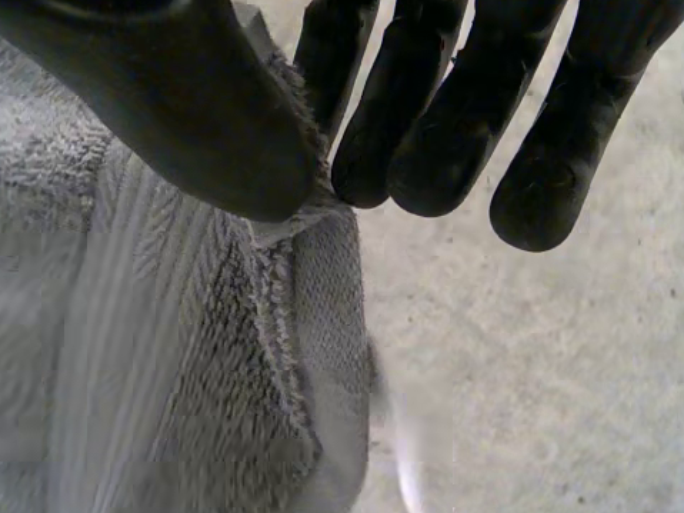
Input: what is distance of the surface at column 456, row 466 to the camera
1. 68 cm 2. 36 cm 3. 129 cm 4. 19 cm
Output: 1
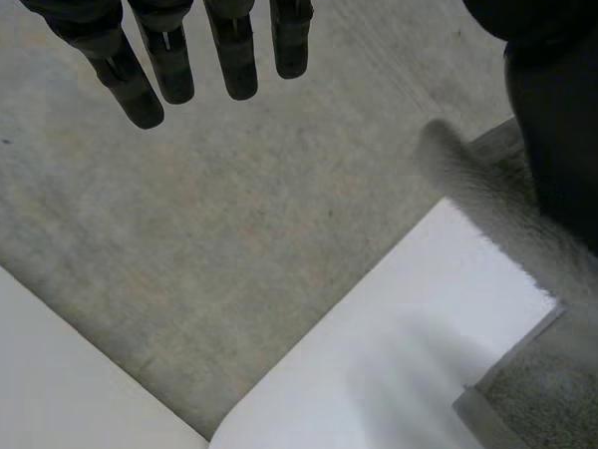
Input: what is distance of the surface at column 377, row 240 to the camera
1. 29 cm 2. 210 cm 3. 56 cm 4. 109 cm
Output: 3
